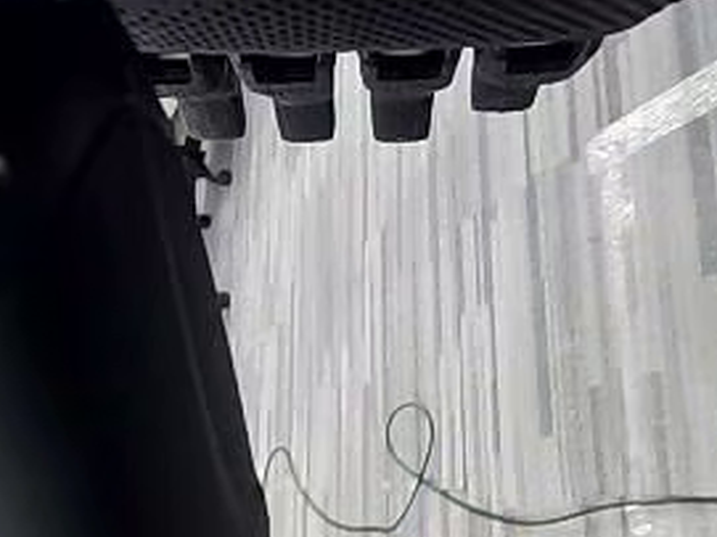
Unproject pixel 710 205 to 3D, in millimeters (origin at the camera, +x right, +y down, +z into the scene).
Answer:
(411, -76, 959)

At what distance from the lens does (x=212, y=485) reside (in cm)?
6.3

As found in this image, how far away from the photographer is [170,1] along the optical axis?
6.5 centimetres

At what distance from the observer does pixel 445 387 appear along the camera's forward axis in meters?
1.436

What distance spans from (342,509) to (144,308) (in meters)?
1.789

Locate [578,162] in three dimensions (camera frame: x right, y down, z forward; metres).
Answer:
(0.320, -0.157, 1.184)

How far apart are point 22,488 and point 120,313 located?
0.040 feet

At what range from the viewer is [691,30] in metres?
1.012

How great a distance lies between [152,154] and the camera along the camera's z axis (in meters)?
0.057

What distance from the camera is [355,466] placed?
1.733 metres

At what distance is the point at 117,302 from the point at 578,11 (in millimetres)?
50

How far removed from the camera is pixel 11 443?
47mm

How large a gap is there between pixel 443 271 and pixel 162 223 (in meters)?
1.448

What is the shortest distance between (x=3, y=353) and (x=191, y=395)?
0.017 meters

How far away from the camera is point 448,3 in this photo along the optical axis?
0.071m

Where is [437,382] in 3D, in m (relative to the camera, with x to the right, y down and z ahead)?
(0.144, 0.206, 1.468)

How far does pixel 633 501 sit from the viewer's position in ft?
3.327
